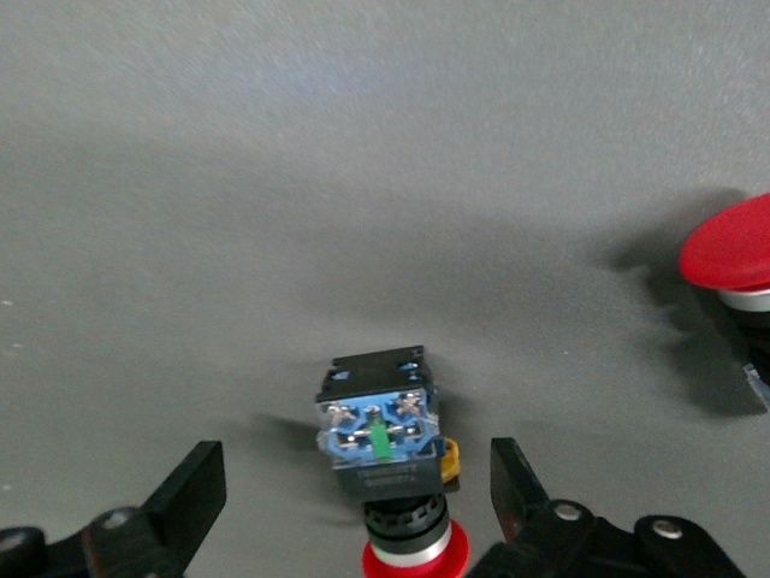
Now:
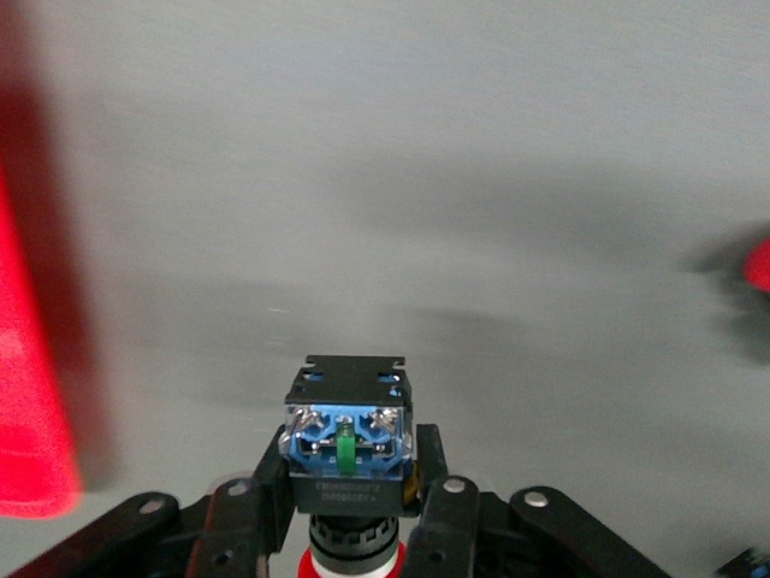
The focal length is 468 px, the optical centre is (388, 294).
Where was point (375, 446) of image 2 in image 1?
moved
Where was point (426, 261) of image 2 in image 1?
[218, 240]
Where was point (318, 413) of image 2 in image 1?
moved
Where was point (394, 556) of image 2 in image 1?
moved
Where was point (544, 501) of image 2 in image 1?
on the gripper
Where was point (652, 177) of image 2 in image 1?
[533, 116]
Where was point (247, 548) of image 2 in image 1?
on the gripper
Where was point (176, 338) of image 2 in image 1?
out of view
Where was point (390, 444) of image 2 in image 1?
moved
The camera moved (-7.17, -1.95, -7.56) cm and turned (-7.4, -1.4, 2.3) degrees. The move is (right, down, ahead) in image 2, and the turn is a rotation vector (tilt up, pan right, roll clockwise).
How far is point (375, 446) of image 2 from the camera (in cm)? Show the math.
Same point in image 1: it moved, so can't triangulate
Estimated depth ≈ 12.8 cm
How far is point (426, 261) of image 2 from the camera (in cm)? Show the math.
Same point in image 1: (218, 240)
Lens distortion: small
Corrected for the turn = (218, 240) rotated by (7.4, 1.4, -2.3) degrees = (224, 185)
Parallax in x = 224 - 426 = -202 px
Pixels from centre = 224 - 388 = -164 px
Depth = (focal length × move right - pixels from centre × move ahead) / parallax = (468 × (-7.17) - (-164) × (-7.56)) / (-202) = (-3355.56 - 1239.84) / (-202) = -4595.4 / (-202) = 22.7 cm
